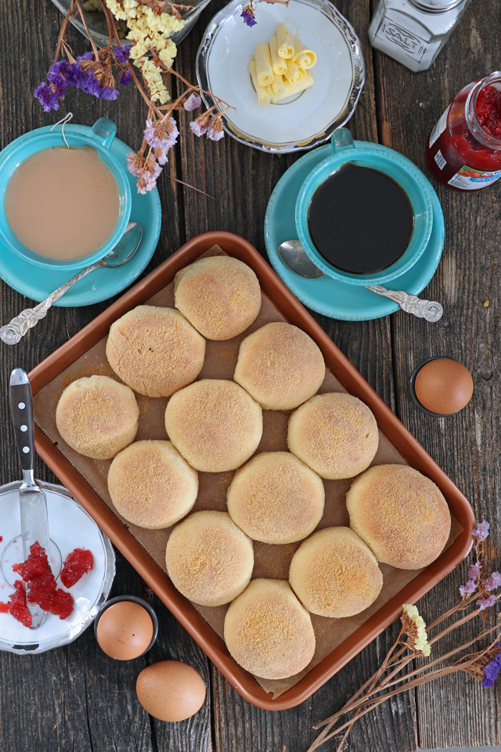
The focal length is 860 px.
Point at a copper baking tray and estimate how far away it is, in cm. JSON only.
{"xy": [347, 381], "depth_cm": 70.5}
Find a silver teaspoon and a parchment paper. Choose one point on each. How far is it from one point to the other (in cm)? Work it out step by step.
Silver teaspoon: pixel (399, 297), depth: about 68.9 cm
Parchment paper: pixel (222, 481), depth: about 70.8 cm
Gap in the image plane: about 20.7 cm
Depth gap = 70.8 - 68.9 = 1.9 cm
Distance = sqrt(gap in the image plane^2 + depth gap^2) = sqrt(20.7^2 + 1.9^2) = 20.8 cm
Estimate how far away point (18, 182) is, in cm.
66.9
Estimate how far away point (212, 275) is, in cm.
67.4
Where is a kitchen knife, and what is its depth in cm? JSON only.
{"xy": [28, 486], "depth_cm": 70.4}
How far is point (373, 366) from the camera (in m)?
0.74
